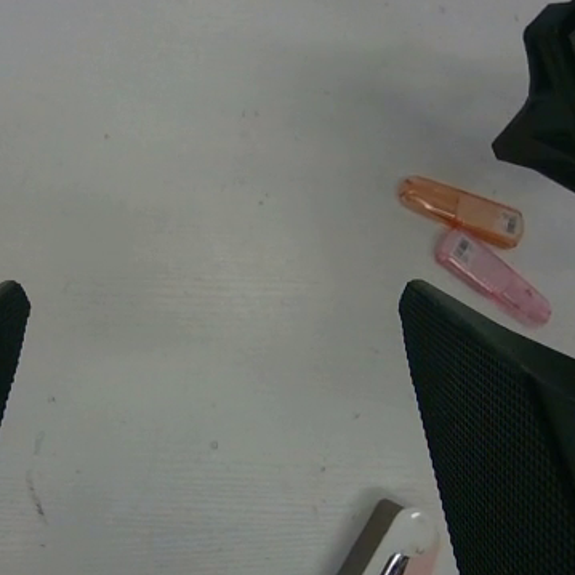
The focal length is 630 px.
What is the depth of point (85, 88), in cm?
37.8
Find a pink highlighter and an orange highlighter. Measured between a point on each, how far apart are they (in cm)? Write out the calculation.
Pink highlighter: at (460, 253), depth ≈ 39.1 cm
Orange highlighter: at (492, 221), depth ≈ 40.0 cm
Offset in the image plane ≈ 3.1 cm
Depth offset = 40.0 − 39.1 = 0.9 cm
Straight-line distance = √(offset in the image plane² + depth offset²) = √(3.1² + 0.9²) = 3.2 cm
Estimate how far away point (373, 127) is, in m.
0.41
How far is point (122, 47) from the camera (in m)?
0.39
